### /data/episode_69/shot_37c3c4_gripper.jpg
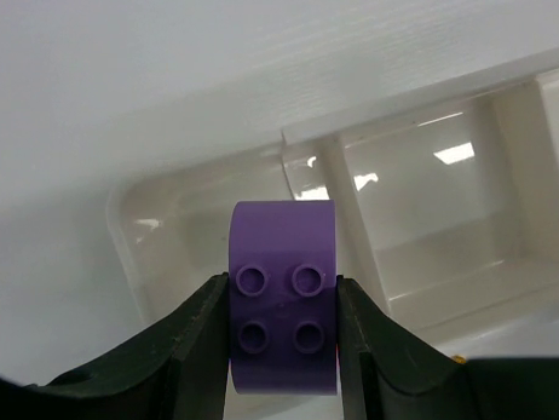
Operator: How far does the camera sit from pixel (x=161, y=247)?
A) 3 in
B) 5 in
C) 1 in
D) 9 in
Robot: D
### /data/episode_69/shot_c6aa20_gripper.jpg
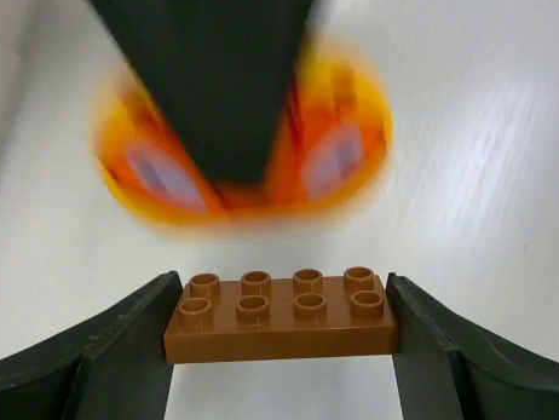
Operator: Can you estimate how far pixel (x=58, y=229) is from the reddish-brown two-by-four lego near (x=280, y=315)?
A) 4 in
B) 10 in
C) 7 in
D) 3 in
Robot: C
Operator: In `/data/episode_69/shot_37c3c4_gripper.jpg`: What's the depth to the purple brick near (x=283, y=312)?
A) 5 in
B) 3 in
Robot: A
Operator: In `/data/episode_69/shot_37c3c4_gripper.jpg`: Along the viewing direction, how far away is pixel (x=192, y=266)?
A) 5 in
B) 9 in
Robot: B
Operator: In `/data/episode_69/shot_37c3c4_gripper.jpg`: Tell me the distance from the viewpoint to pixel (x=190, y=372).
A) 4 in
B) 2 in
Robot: A
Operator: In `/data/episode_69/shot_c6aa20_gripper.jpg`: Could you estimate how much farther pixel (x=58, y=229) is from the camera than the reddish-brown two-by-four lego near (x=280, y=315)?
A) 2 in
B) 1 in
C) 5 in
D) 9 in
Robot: C
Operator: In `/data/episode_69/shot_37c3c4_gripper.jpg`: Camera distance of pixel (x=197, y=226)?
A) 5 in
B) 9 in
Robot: B
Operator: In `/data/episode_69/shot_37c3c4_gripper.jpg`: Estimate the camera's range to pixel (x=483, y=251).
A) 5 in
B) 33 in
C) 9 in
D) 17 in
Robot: C
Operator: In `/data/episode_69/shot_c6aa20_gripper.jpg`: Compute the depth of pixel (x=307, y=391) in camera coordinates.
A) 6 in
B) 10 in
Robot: B
